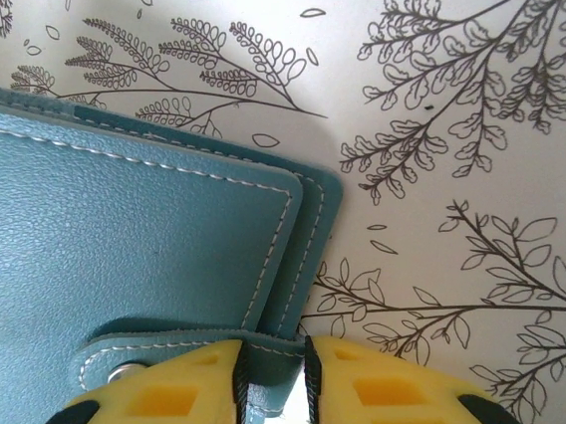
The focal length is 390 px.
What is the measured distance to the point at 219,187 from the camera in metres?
0.076

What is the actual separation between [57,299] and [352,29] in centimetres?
7.9

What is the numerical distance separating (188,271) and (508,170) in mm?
64

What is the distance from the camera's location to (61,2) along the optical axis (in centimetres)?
10.0

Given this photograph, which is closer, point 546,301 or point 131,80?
point 546,301

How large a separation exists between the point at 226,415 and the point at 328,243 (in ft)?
0.133

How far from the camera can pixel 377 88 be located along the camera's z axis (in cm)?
7.4

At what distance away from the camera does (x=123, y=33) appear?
0.095 m

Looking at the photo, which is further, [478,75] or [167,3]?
[167,3]

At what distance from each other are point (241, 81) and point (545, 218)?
6.5cm

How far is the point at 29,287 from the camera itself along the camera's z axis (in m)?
0.076

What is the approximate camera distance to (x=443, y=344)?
0.271 ft

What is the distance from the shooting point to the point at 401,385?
0.071 m

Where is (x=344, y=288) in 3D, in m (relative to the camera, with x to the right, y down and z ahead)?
(0.014, 0.017, 0.088)

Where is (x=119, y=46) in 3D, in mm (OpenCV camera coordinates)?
(-42, -42, 96)

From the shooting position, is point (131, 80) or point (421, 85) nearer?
point (421, 85)

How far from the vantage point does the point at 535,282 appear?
7.2 centimetres

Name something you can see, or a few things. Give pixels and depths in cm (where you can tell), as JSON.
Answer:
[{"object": "strap", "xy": [179, 350], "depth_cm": 8.7}, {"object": "small metal snap", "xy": [128, 370]}]
